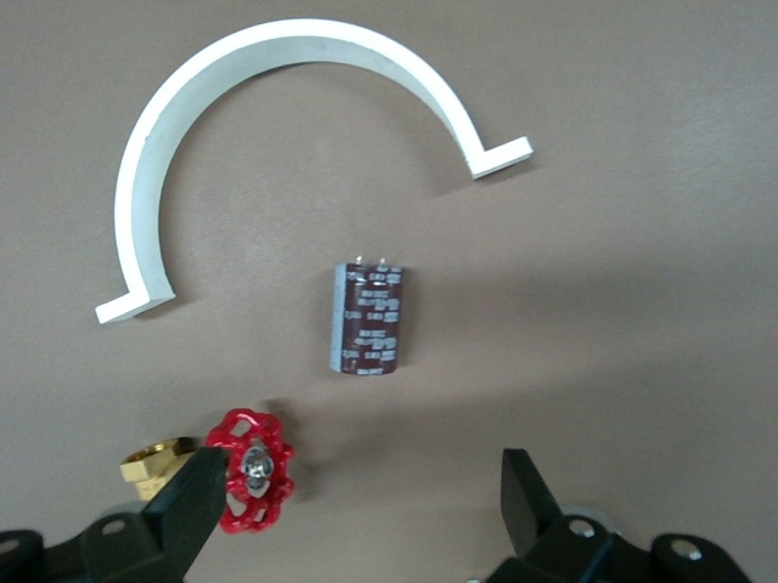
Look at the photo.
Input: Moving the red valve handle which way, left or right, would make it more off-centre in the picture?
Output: Left.
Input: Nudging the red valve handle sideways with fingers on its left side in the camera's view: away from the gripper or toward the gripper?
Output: Toward the gripper.
